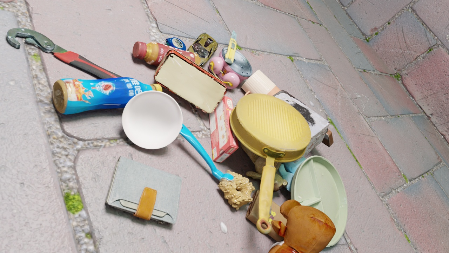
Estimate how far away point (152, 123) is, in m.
0.634
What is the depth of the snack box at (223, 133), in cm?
78.3
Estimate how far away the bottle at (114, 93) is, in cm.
65.0
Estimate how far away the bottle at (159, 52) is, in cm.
82.8
